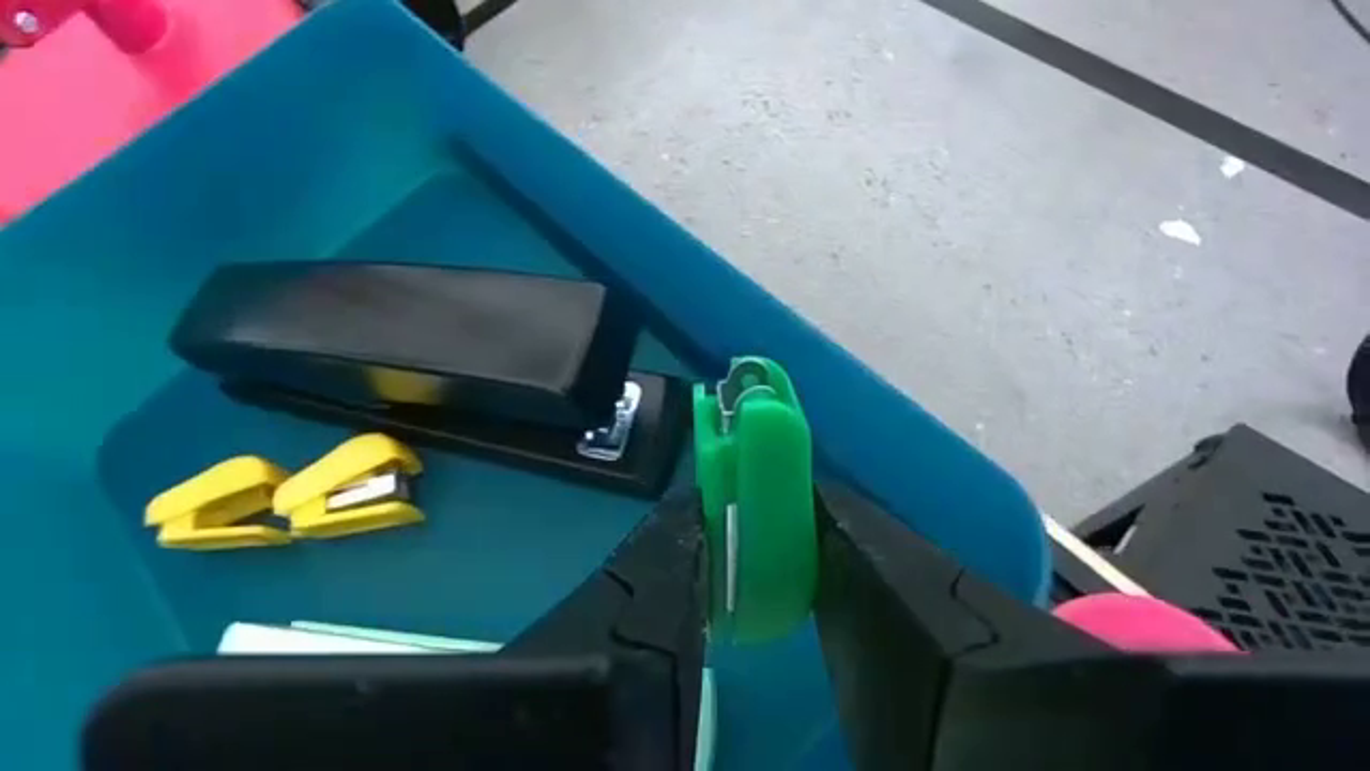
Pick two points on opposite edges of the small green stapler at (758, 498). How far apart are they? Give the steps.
Actual size ≈ 1.5 cm
Edge pixels: (702, 502), (815, 494)
Size in pixels = √((815 − 702)² + (502 − 494)²) = 113 px
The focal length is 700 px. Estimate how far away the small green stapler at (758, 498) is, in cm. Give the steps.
Depth = focal length × actual size ÷ size in pixels = 700 × 1.5 ÷ 113 = 9.3 cm
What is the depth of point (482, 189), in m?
0.26
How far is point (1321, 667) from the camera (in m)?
0.04
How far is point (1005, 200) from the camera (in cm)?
117.2
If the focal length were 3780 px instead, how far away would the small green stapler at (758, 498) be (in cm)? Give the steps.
Depth = focal length × actual size ÷ size in pixels = 3780 × 1.5 ÷ 113 = 50.2 cm
